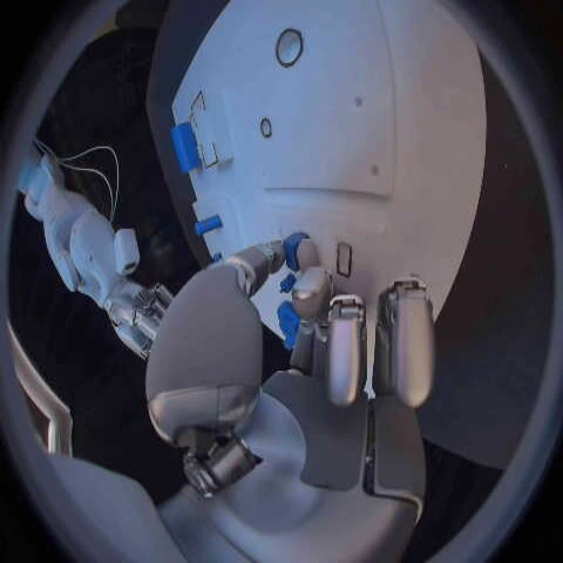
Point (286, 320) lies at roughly 8.5 inches from the camera.
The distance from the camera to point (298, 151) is 3.8 inches.
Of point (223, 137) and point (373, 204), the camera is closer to point (373, 204).
